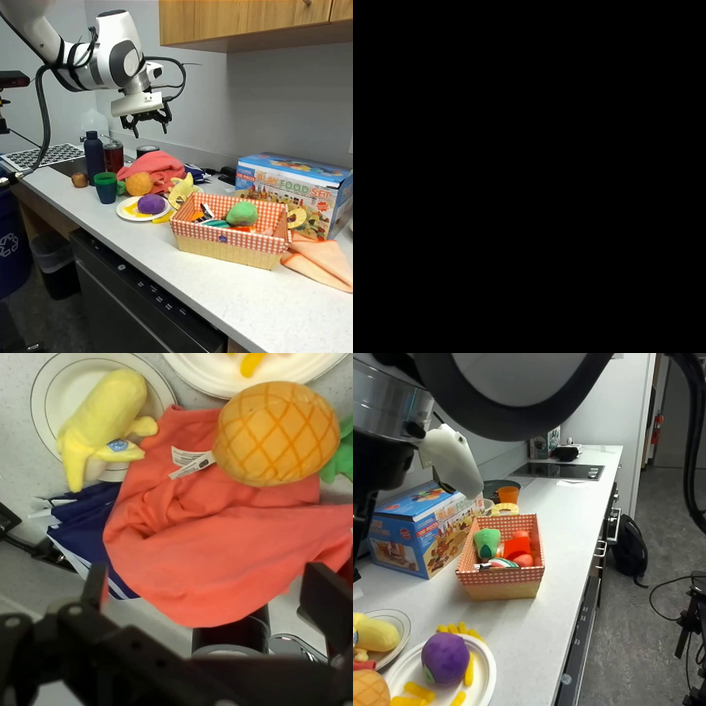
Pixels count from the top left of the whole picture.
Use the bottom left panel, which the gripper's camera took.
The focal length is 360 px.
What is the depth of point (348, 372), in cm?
31.4
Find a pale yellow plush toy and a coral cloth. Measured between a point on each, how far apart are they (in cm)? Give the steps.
Pale yellow plush toy: at (106, 417), depth ~ 32.8 cm
Coral cloth: at (223, 568), depth ~ 39.1 cm
Gap in the image plane ~ 19.0 cm
Depth gap = 39.1 - 32.8 = 6.3 cm
Total distance = sqrt(gap in the image plane**2 + depth gap**2) = sqrt(19.0**2 + 6.3**2) = 20.0 cm
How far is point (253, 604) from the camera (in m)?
0.409
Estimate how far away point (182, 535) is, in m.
0.389
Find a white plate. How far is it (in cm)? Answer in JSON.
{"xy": [210, 377], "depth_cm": 32.0}
